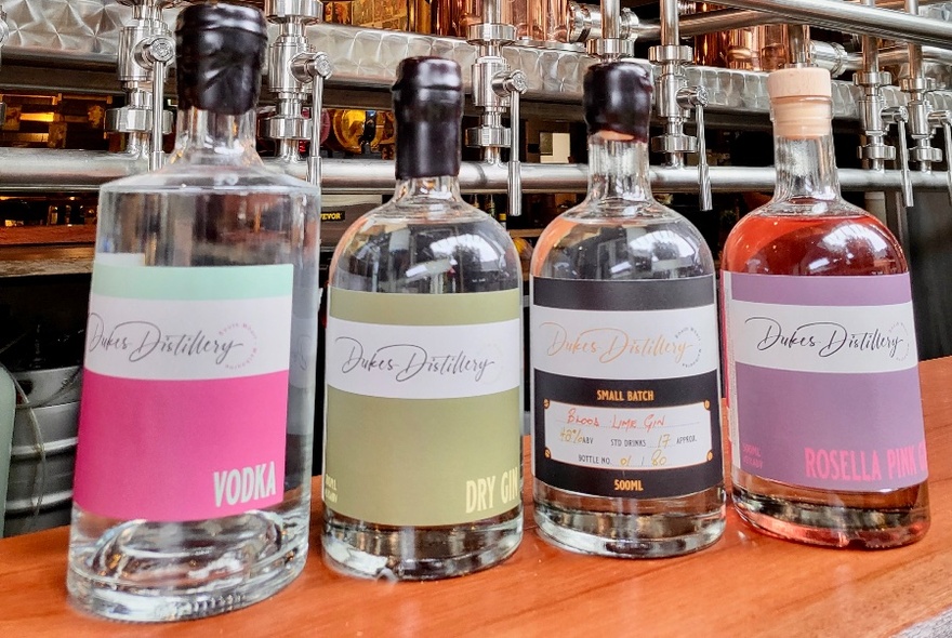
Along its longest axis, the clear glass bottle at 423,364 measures 20.6 cm.
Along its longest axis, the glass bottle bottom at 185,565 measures 9.0 cm.
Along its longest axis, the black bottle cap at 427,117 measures 4.7 cm.
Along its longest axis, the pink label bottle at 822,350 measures 20.5 cm.
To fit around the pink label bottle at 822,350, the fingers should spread 7.9 cm.
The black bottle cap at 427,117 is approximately 2.7 cm in width.
